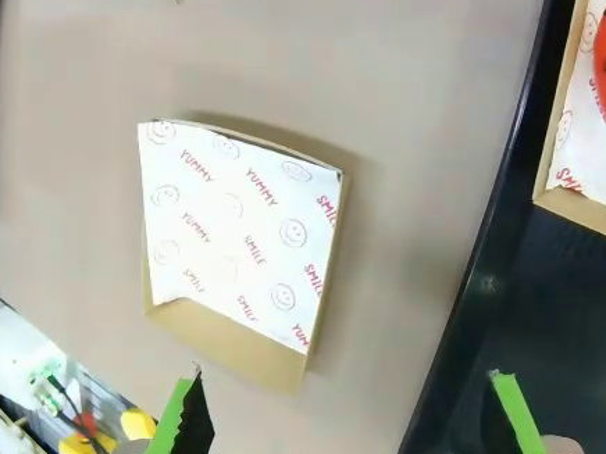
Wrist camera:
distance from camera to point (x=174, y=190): 0.303 m
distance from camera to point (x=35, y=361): 0.699 m
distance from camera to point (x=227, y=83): 0.291 m
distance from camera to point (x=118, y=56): 0.334 m
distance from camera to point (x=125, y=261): 0.382 m
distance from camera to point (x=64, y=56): 0.366 m
